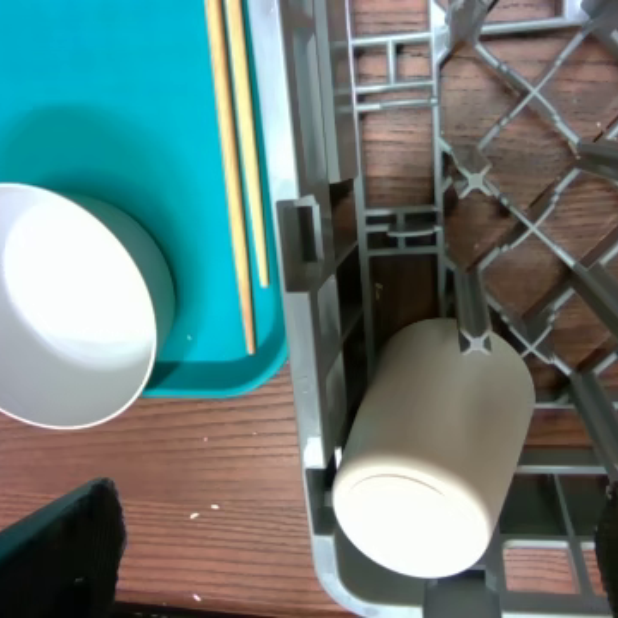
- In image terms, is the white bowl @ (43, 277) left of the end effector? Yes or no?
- Yes
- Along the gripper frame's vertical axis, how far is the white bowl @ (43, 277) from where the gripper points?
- Down: 3.8cm
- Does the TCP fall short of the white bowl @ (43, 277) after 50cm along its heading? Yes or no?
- No
